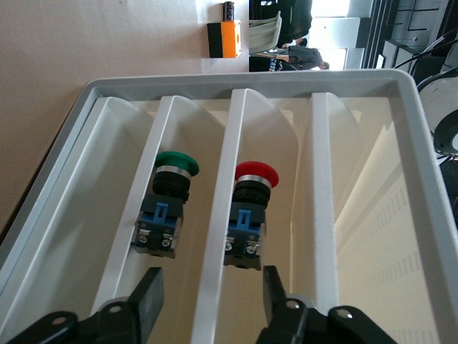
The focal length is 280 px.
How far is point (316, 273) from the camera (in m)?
0.163
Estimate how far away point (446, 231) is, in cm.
16.1
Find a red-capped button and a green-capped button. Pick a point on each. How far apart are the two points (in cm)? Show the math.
Red-capped button: pixel (248, 168), depth ~ 22.2 cm
Green-capped button: pixel (170, 158), depth ~ 21.8 cm
Offset in the image plane ~ 6.2 cm
Depth offset = 22.2 - 21.8 = 0.4 cm
Straight-line distance = sqrt(offset in the image plane**2 + depth offset**2) = sqrt(6.2**2 + 0.4**2) = 6.2 cm
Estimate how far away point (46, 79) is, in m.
0.223
